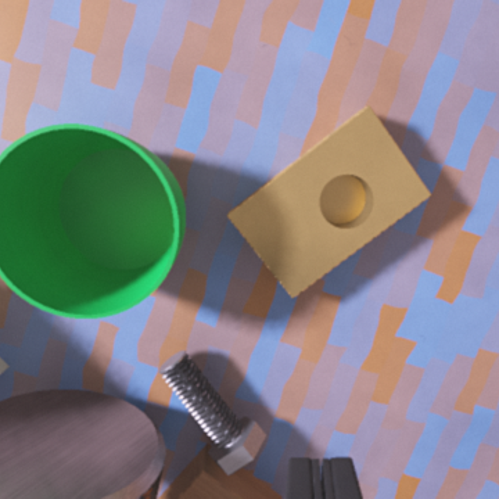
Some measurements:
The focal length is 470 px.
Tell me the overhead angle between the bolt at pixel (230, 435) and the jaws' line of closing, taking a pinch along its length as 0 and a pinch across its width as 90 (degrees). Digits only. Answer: 57
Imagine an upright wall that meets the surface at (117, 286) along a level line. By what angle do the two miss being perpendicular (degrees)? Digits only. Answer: 81
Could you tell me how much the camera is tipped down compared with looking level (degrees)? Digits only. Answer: 79
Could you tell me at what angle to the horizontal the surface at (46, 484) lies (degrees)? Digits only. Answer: 90
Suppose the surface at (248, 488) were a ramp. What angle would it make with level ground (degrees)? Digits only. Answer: 90
